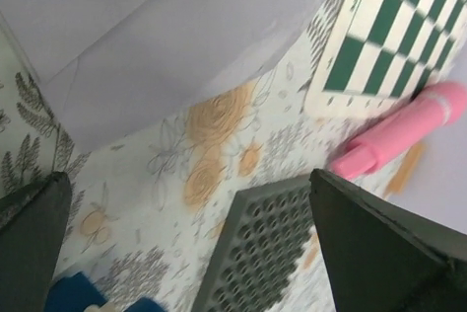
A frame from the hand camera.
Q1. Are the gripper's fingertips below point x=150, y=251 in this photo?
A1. no

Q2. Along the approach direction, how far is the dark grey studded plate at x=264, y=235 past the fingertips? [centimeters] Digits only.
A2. 4.5

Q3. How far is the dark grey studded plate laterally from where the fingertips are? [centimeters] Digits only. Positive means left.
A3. -5.1

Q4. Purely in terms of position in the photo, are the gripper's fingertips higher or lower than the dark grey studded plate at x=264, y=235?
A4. higher

